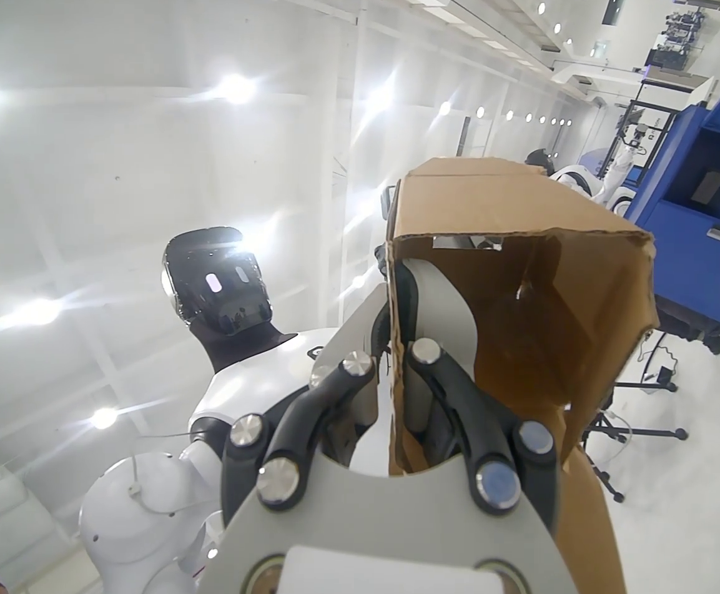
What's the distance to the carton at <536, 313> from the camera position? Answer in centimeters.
Estimated at 16.6 cm.
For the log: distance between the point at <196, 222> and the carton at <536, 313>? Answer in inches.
About 153.6 in, straight-line.
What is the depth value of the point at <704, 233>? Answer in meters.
Looks like 0.812 m.
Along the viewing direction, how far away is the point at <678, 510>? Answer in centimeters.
114.0 cm or so.
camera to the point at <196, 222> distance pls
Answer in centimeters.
It's 344.4 cm away.
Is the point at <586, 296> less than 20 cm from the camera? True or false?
True.
